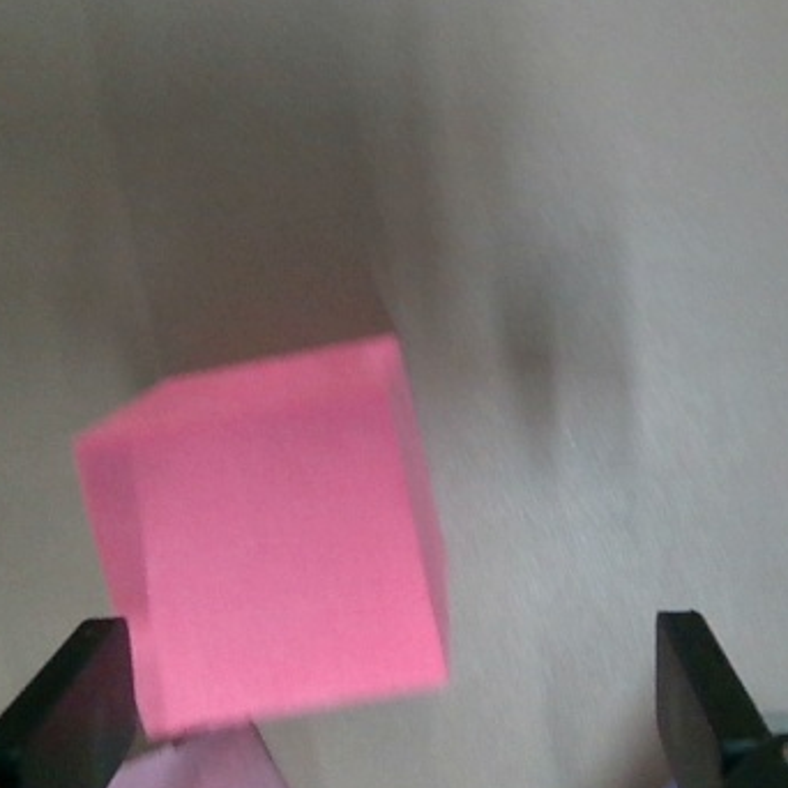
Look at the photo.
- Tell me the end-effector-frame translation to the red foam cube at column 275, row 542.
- 0.022 meters left, 0.015 meters up and 0.003 meters forward
